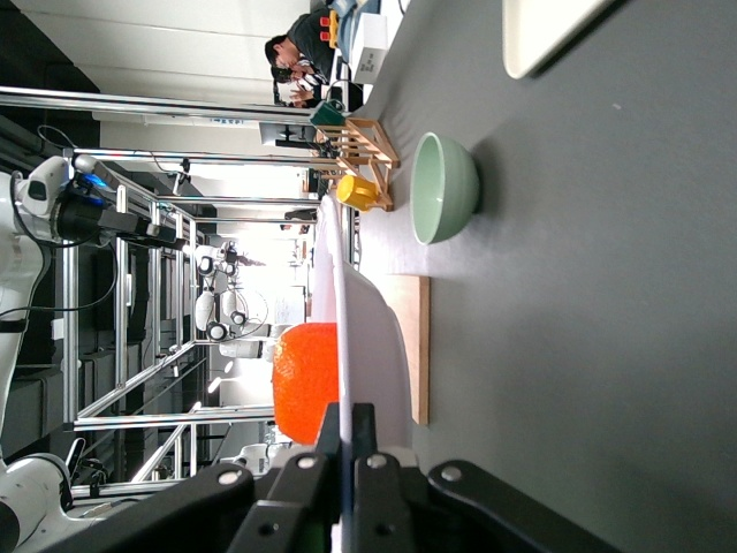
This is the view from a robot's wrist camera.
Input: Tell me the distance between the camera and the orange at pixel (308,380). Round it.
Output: 21 cm
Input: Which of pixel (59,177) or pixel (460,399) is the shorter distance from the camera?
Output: pixel (460,399)
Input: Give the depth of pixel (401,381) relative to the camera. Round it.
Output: 18 cm
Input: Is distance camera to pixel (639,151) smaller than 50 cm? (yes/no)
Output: yes
